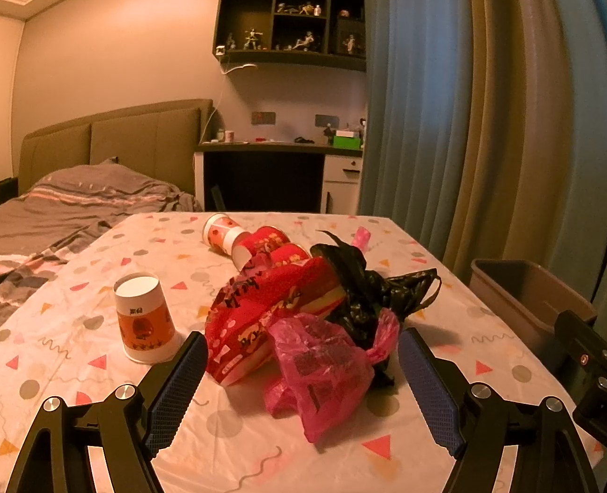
> How much deeper does the desk seen at (x=279, y=178) sit in the image than the pink plastic bag seen at (x=321, y=375) in centimeters?
Approximately 149.7 cm
> How far off is the black plastic bag seen at (x=368, y=290) from whoever took this picture in centimeters?
Approximately 30.0 cm
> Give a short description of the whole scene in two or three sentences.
A table with a patterned cover stands in a bedroom, with paper cups, a red packet and crumpled pink and black plastic bags on it. A bed with grey bedding is on the left, and a desk with a dark display shelf above it is against the far wall. Long blue and brown curtains hang on the right, near a bin.
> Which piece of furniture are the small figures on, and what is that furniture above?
The small figures are on a dark wall shelf above the desk.
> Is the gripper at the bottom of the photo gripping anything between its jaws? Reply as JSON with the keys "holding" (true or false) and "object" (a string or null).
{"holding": false, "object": null}
